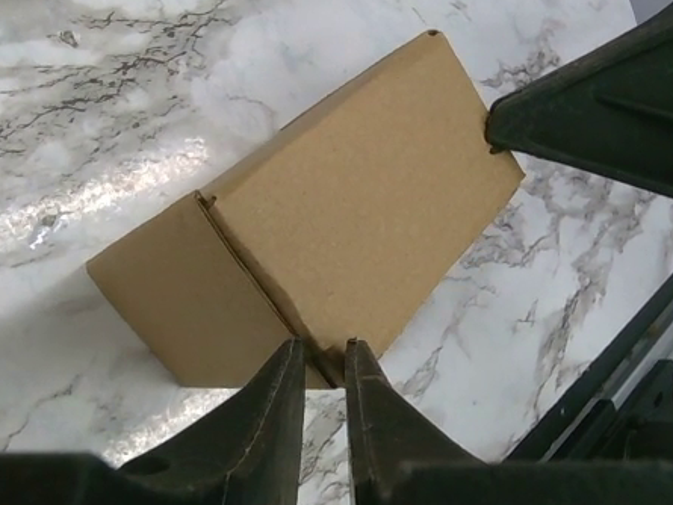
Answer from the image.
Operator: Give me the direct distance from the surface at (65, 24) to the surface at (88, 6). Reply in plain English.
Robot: Straight line: 13 mm.
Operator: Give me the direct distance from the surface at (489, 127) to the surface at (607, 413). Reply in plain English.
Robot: Straight line: 300 mm.
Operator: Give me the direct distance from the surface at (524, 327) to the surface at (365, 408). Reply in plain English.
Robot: Straight line: 295 mm.
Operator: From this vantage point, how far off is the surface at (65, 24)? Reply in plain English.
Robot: Approximately 226 mm.
